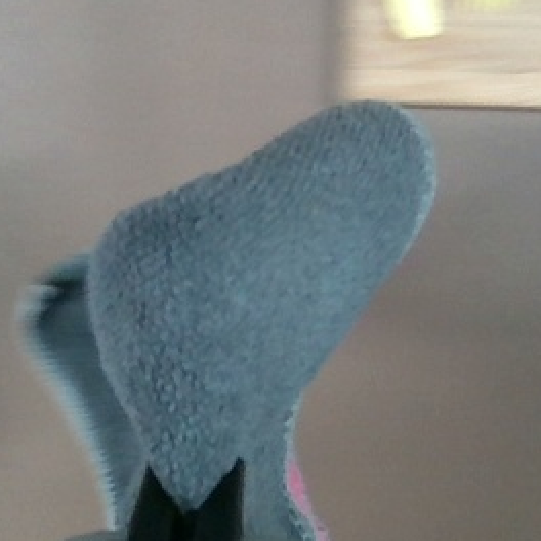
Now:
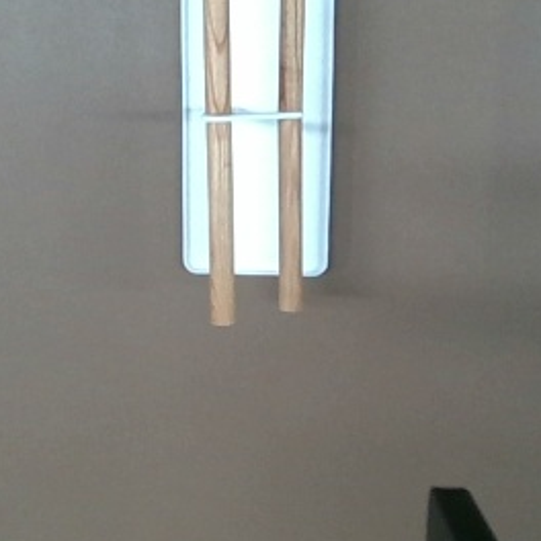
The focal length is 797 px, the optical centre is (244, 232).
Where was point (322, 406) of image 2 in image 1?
out of view
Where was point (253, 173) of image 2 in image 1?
out of view
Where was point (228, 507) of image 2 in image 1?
out of view
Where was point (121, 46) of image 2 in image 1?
out of view
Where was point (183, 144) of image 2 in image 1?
out of view
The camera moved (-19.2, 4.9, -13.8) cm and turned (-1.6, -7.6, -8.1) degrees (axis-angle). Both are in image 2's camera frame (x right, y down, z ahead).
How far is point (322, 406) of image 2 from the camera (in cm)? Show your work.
In image 1: out of view, so can't triangulate
Depth ≈ 60.8 cm
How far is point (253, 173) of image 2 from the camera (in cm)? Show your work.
In image 1: out of view, so can't triangulate
Depth ≈ 56.6 cm
